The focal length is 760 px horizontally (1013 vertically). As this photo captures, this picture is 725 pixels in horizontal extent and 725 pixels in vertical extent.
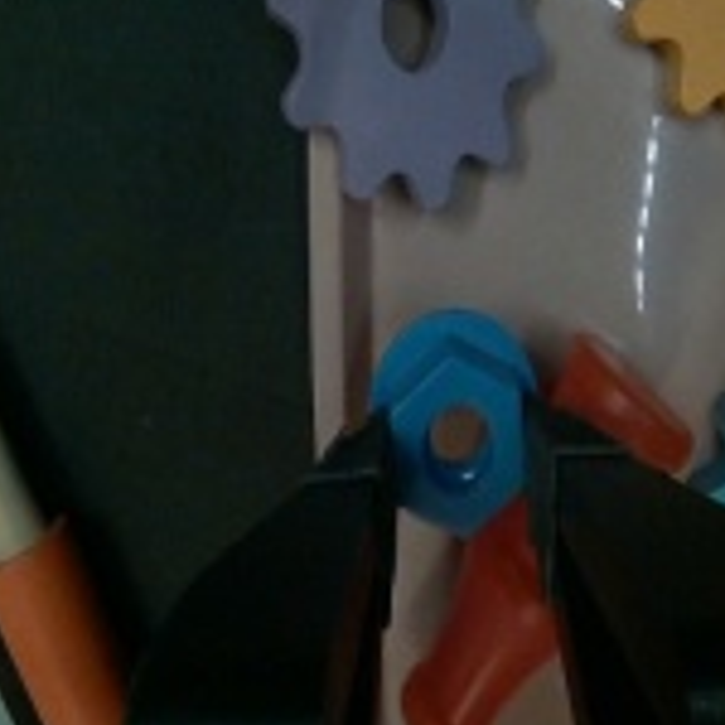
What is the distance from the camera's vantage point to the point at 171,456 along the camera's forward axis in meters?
0.173

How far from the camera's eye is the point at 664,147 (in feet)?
0.478

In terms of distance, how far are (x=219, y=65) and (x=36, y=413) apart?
0.071 meters

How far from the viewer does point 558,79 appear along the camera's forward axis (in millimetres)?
145

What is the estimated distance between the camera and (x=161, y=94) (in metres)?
0.159

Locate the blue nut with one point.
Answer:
[442,418]

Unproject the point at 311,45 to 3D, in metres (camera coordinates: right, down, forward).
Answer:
(-0.009, -0.043, 0.139)

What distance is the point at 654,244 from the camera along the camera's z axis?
149 millimetres

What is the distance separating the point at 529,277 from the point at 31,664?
121mm

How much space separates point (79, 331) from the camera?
16.9 cm

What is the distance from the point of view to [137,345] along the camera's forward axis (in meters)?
0.169

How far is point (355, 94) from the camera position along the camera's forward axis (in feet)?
0.460

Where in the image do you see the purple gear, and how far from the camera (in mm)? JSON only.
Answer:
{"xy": [408, 31], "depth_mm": 147}

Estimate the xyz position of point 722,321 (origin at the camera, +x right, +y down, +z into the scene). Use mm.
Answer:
(74, -6, 150)

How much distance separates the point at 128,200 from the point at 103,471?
46mm

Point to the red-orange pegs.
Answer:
(592, 413)

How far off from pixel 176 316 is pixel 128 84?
0.122 feet
